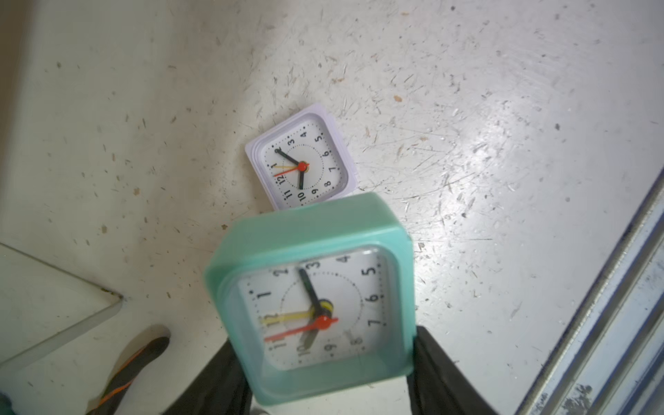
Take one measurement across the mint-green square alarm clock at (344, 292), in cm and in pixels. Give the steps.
Real size ≈ 6.1 cm
Edge pixels: (222, 319), (413, 277)
Size in the image = sqrt((413 - 222)^2 + (319 - 277)^2) = 196 px
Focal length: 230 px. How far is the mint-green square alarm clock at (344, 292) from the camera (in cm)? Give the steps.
Depth = focal length * real size / size in the image = 230 * 6.1 / 196 = 7.2 cm
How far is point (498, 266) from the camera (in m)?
0.178
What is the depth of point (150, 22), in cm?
17.9
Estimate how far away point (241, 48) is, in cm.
17.6
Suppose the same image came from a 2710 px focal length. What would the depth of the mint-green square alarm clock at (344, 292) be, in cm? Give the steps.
Depth = focal length * real size / size in the image = 2710 * 6.1 / 196 = 84.3 cm
